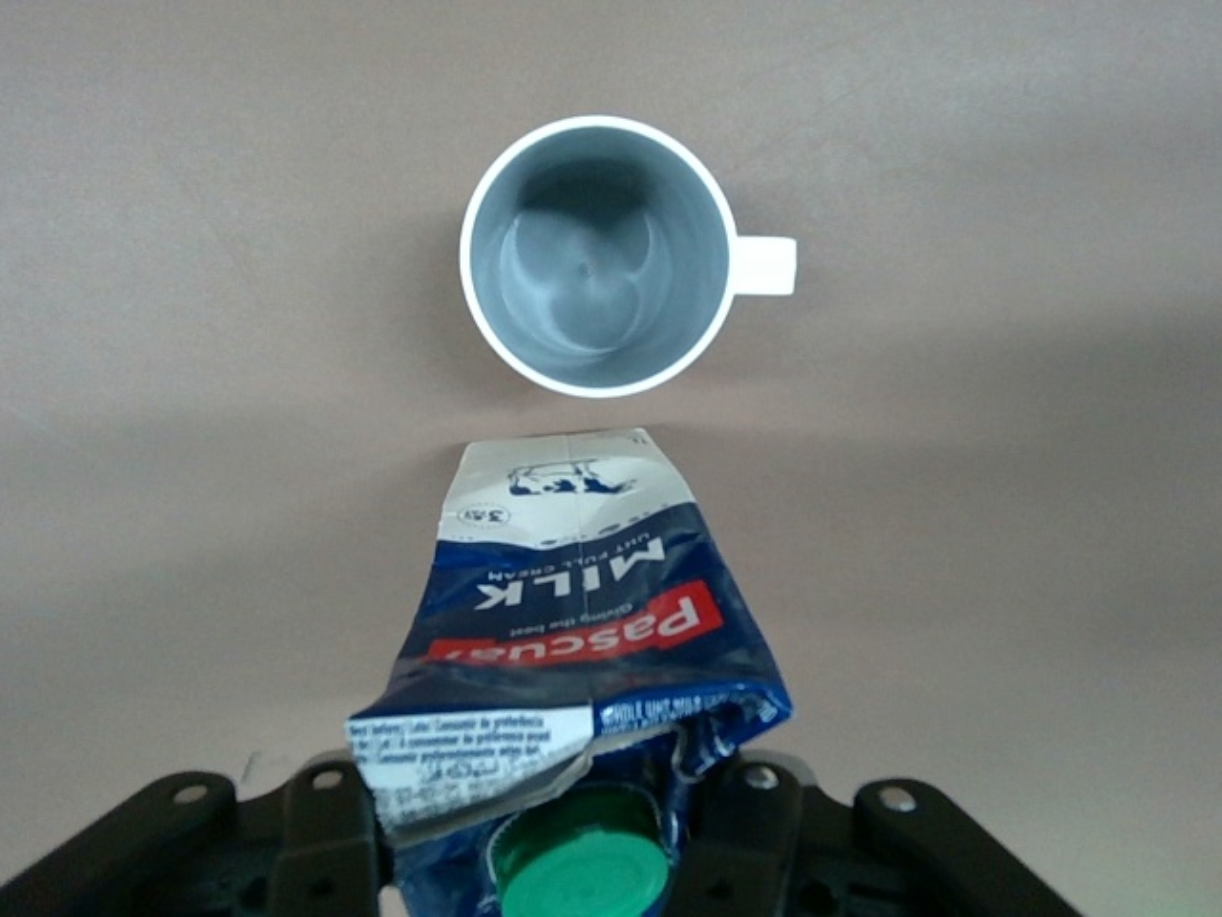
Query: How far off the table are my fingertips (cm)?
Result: 16.8 cm.
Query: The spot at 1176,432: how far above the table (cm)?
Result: 0.0 cm.
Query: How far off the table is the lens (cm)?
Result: 31.5 cm.
